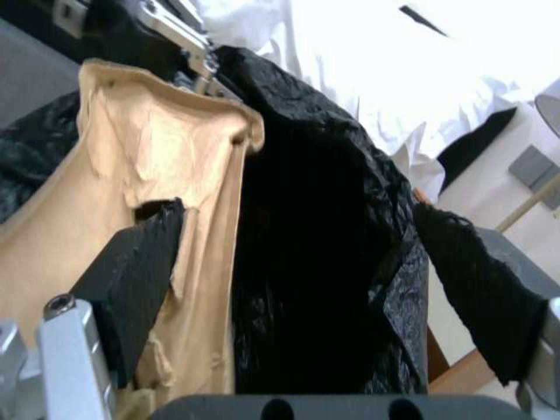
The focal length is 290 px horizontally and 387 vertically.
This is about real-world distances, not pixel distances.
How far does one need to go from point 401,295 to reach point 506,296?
0.134 m

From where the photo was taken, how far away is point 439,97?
0.922 metres

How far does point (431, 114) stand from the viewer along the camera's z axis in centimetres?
91.4

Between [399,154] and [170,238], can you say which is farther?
[399,154]

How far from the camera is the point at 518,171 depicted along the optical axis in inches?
38.64

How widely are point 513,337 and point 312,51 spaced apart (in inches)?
24.32

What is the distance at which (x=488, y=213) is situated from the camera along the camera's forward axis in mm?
1025

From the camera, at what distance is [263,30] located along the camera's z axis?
56.8cm

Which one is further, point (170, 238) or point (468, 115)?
point (468, 115)

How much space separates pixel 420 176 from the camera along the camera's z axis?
107.8 cm

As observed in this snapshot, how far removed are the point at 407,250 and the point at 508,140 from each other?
3.628 feet

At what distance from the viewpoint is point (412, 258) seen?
21.8 centimetres

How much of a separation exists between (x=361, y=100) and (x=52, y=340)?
0.737 metres

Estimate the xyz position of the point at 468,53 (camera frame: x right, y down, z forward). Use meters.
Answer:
(0.626, -0.396, 0.945)

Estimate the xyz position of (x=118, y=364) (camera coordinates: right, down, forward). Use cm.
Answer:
(-4.4, 3.1, 7.6)

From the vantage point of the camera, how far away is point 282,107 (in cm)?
23.1

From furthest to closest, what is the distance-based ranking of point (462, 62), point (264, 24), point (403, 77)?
1. point (462, 62)
2. point (403, 77)
3. point (264, 24)

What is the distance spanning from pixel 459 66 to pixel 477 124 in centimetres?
20.8

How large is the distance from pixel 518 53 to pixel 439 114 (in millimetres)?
369

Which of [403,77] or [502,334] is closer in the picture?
[502,334]

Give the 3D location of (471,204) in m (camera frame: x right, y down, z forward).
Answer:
(0.725, -0.021, 1.076)

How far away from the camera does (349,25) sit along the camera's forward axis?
671mm

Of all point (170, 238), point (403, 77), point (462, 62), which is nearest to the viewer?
point (170, 238)
